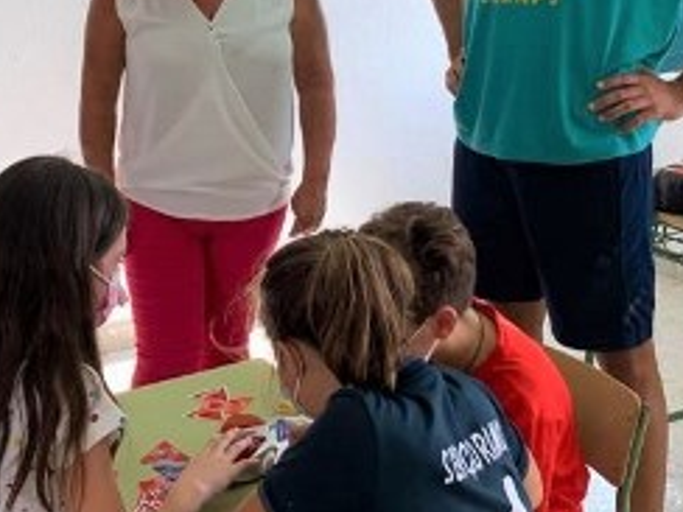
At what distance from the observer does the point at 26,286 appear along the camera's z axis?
1.44m

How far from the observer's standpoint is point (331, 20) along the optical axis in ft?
12.9

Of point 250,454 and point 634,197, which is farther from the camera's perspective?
point 634,197

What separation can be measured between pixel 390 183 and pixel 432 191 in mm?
181

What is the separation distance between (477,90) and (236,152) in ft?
1.50

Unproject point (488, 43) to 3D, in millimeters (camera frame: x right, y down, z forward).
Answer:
(258, -374, 2227)

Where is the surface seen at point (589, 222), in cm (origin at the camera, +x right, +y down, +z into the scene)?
(42, -6, 219)

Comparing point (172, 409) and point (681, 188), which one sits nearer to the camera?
point (172, 409)

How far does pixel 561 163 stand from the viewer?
2168mm

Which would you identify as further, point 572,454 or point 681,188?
point 681,188

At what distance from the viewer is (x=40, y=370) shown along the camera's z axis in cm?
143

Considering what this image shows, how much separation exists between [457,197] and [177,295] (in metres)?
0.56

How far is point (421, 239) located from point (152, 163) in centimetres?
81

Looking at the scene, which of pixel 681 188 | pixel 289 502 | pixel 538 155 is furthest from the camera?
pixel 681 188

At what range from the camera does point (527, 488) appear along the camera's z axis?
1.65 metres

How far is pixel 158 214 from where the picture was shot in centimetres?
239

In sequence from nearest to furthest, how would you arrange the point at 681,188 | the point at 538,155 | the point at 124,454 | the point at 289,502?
the point at 289,502, the point at 124,454, the point at 538,155, the point at 681,188

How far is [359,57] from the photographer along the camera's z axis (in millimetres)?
4031

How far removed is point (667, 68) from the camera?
392 centimetres

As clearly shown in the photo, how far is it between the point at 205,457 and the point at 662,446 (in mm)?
1040

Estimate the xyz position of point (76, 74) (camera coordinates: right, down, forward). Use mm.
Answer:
(-744, -510, 3520)

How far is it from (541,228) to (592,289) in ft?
0.44

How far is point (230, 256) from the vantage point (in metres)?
2.44
